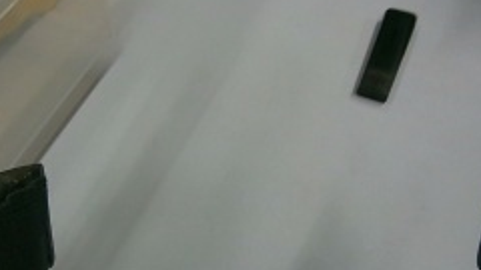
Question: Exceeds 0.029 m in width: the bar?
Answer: no

